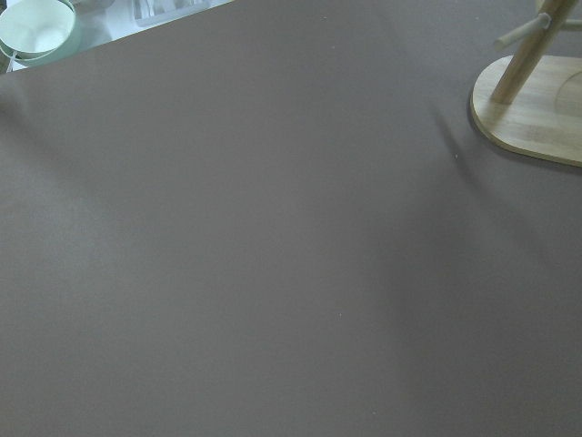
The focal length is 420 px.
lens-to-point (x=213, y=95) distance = 547 millimetres
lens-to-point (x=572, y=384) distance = 399 millimetres
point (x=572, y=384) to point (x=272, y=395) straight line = 288 millimetres
